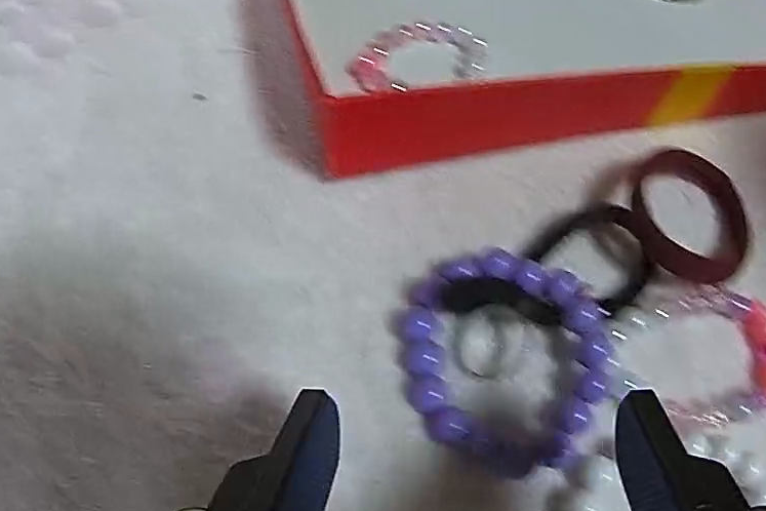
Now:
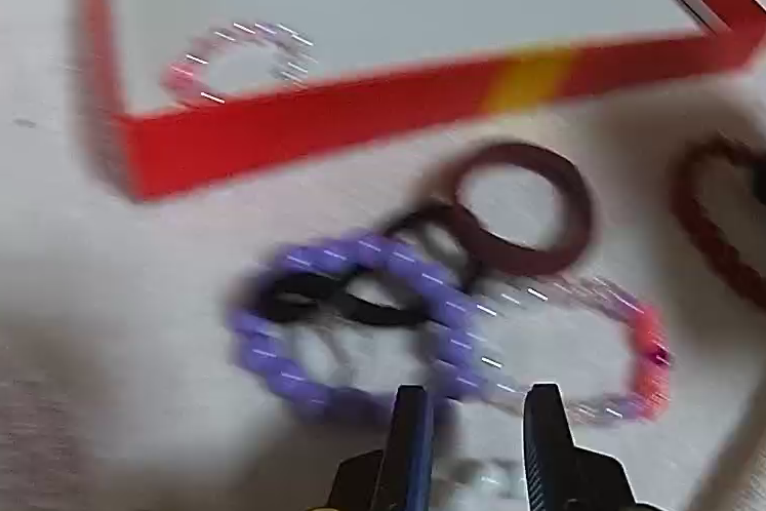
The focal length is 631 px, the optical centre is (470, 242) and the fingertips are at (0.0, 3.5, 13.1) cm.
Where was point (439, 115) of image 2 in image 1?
[610, 122]
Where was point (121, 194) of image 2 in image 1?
[306, 171]
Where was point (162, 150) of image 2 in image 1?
[355, 131]
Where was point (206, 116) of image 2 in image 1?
[401, 102]
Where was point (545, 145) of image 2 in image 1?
[706, 158]
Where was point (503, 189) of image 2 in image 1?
[671, 196]
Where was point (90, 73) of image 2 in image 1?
[265, 57]
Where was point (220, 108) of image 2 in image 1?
[414, 96]
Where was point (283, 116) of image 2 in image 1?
[472, 109]
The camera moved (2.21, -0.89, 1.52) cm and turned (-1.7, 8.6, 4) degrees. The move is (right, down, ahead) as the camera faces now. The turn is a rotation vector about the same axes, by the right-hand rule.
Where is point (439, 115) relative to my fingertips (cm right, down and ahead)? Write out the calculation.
In image 1: (610, 122)
Lens distortion: small
Without the rotation = (610, 122) rotated by (1.7, -8.6, -4) degrees = (505, 99)
Parallax in x = 505 - 439 = 66 px
Pixels from centre = 505 - 470 = 35 px
Depth = (focal length * move right - pixels from centre * move ahead) / parallax = (631 * 2.21 - 35 * 1.52) / 66 = (1394.51 - 53.2) / 66 = 1341.31 / 66 = 20.3 cm
Right of the camera = (x - centre x) * depth / focal length = (439 - 470) * 20.3 / 631 = -1.0 cm
Down from the camera = (y - centre y) * depth / focal length = (115 - 242) * 20.3 / 631 = -4.1 cm
From the fingertips = (right, down, depth) - fingertips = (-1.0, -4.1, 20.3) - (0.0, 3.5, 13.1) = (-1.0, -7.6, 7.2) cm
Would the fingertips close on that exact spot? no
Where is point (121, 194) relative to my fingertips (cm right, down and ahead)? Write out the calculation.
In image 1: (306, 171)
Lens distortion: too large to triangulate
Estimated depth ≈ 16.5 cm
Right of the camera ≈ -10.3 cm
Down from the camera ≈ -1.4 cm
From the fingertips = (right, down, depth) - fingertips = (-10.3, -1.4, 16.5) - (0.0, 3.5, 13.1) = (-10.3, -4.9, 3.4) cm
Would the fingertips close on that exact spot? no
